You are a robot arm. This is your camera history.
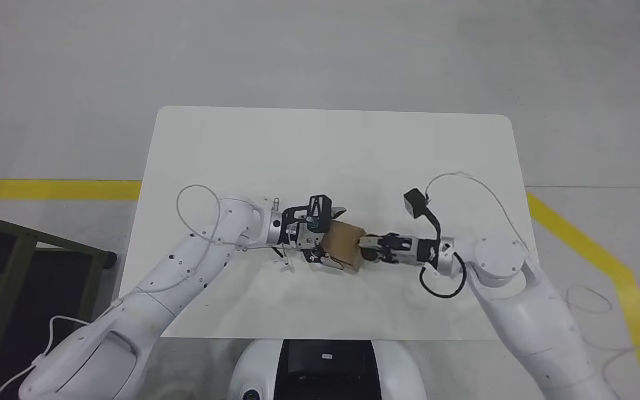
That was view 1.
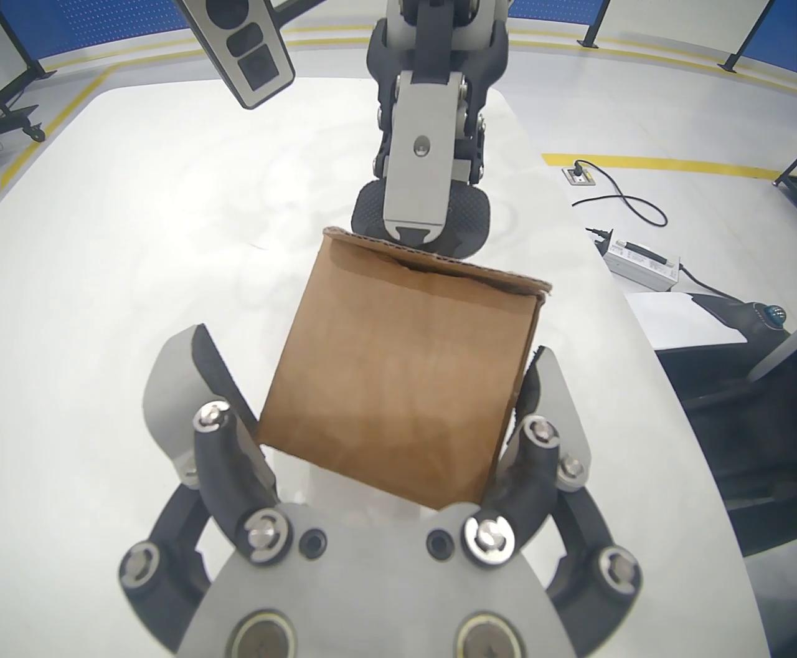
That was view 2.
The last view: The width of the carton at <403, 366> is 8.4 cm.
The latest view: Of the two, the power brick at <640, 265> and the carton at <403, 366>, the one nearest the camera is the carton.
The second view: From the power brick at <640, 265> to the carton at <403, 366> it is 124.0 cm.
